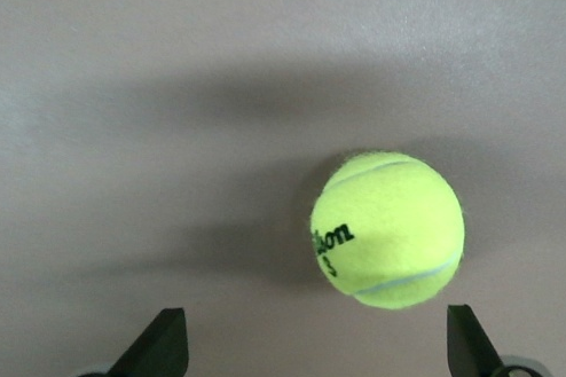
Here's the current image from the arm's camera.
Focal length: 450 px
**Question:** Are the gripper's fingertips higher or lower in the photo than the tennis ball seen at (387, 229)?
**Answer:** The gripper's fingertips are lower in the photo.

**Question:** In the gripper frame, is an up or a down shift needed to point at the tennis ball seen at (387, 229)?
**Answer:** Move up.

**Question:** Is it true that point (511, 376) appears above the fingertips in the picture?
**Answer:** Nope.

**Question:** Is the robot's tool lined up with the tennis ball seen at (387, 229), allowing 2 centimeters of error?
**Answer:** nope

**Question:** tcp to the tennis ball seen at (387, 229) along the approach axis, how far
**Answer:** Close to 1.2 centimeters.

